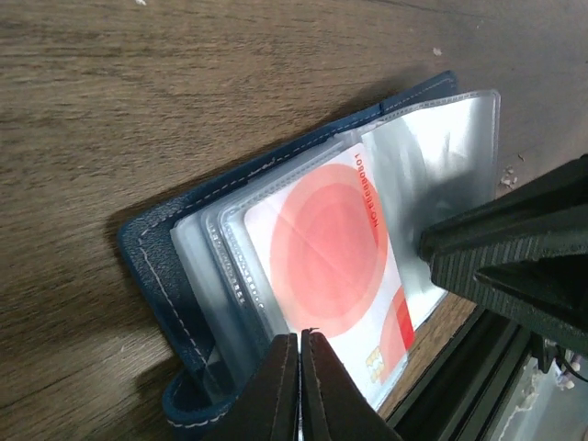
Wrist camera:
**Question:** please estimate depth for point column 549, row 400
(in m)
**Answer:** 0.362 metres

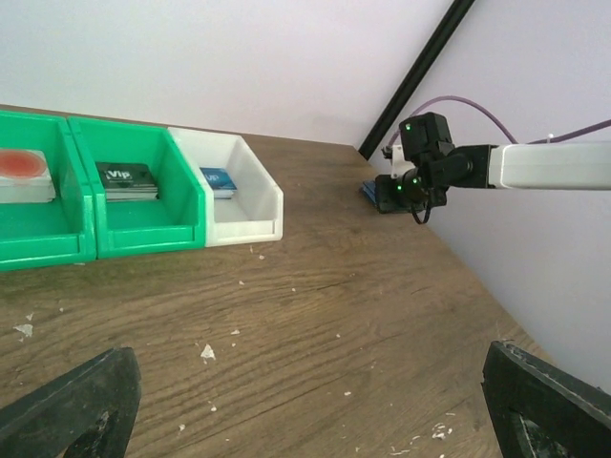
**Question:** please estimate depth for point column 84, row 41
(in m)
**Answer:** 0.519 metres

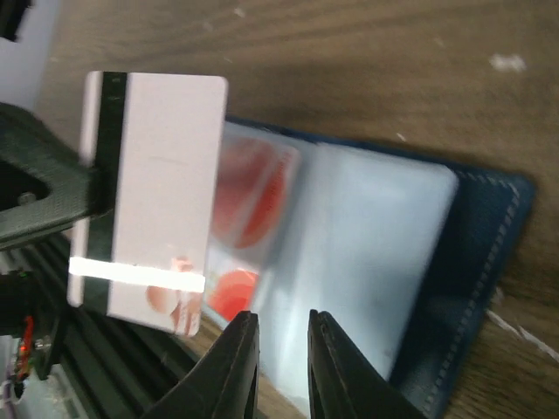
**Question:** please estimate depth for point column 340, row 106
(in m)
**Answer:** 0.149 metres

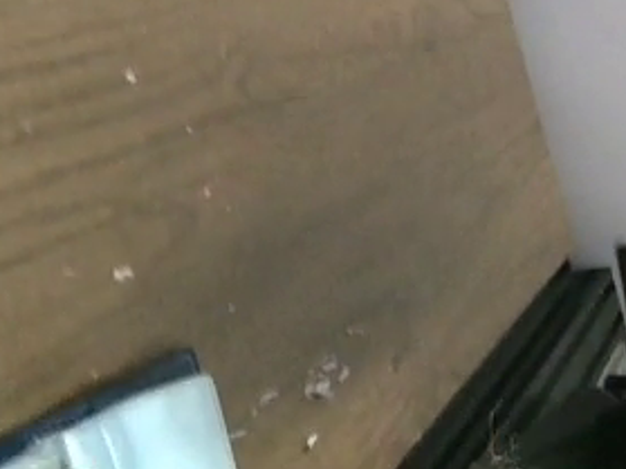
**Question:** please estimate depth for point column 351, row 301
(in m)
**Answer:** 0.445 metres

